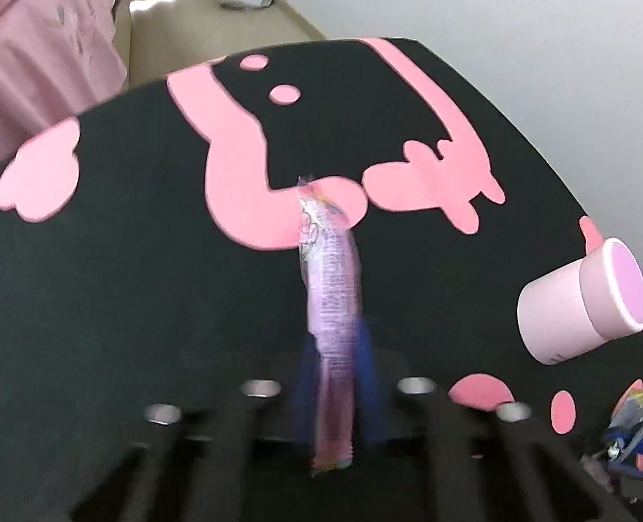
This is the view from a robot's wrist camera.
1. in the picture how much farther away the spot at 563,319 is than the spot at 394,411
Around 5.3 centimetres.
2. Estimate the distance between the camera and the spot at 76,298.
Around 11.3 centimetres.
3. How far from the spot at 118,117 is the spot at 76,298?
Around 11.7 centimetres.
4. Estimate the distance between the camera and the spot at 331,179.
Around 16.4 centimetres.
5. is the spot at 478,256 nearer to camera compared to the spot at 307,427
No.
